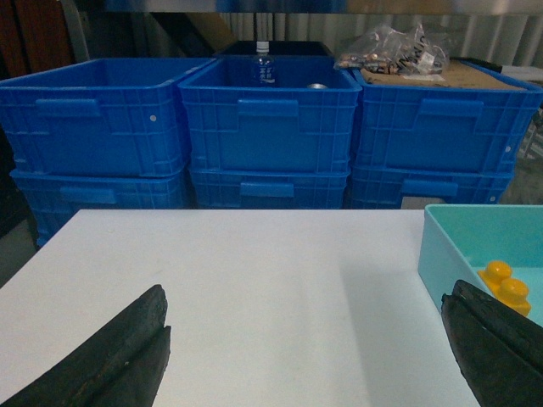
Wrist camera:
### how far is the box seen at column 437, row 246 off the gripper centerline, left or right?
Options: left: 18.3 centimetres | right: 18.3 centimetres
right: 18.3 centimetres

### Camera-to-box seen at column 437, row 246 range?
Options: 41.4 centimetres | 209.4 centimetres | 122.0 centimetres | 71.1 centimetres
41.4 centimetres

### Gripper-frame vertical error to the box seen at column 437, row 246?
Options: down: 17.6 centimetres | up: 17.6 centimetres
down: 17.6 centimetres

